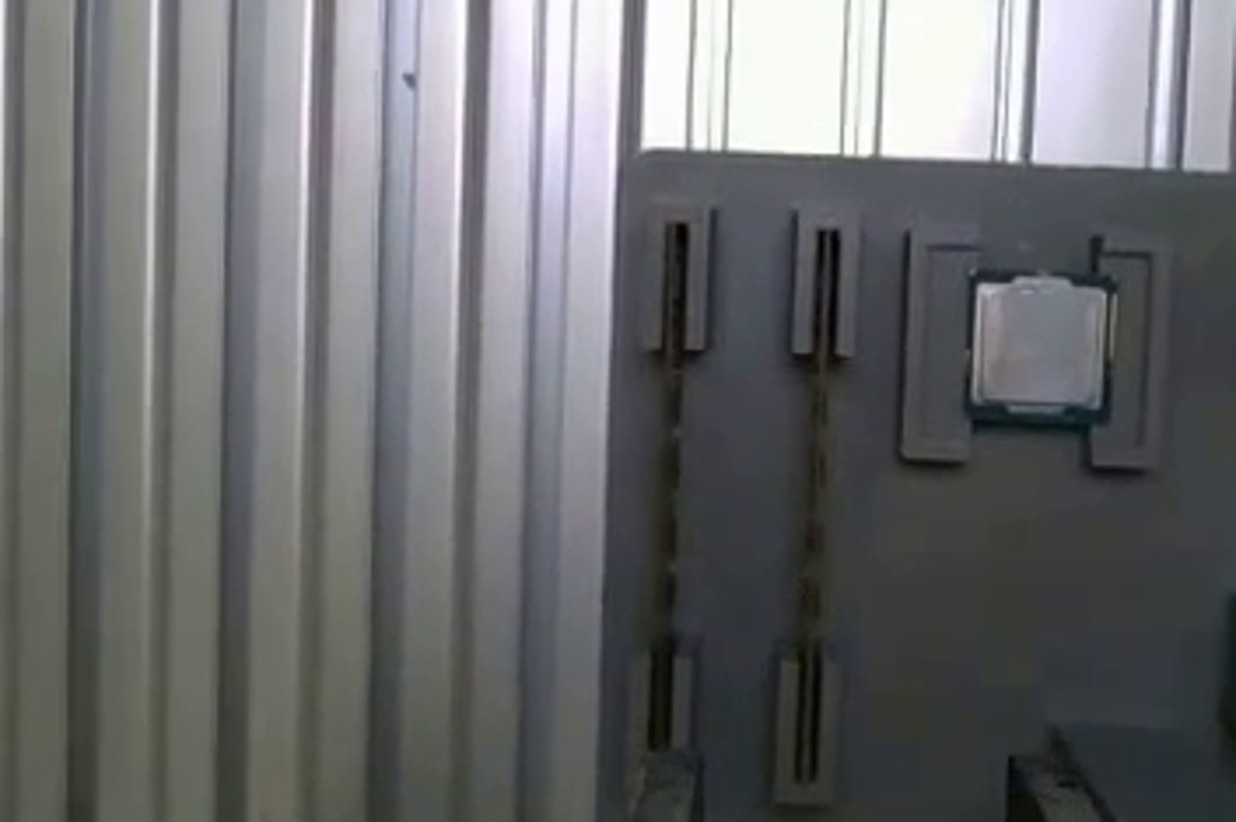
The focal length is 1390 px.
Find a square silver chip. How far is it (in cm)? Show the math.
Position in the image: (1038, 355)
Edge pixels: (1036, 414), (1044, 275)
Size in the image = √((1044 − 1036)² + (414 − 275)²) = 139 px
True size ≈ 3.4 cm
Depth = focal length × true size ÷ size in the image = 1390 × 3.4 ÷ 139 = 34.0 cm
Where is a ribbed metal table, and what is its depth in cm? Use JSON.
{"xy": [166, 390], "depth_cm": 35.7}
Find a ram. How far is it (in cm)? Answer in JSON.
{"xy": [817, 526], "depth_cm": 35.1}
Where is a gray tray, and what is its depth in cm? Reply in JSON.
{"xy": [1038, 631], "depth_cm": 35.4}
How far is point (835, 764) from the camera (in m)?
0.356
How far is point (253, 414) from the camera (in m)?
0.357
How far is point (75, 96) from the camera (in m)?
0.353
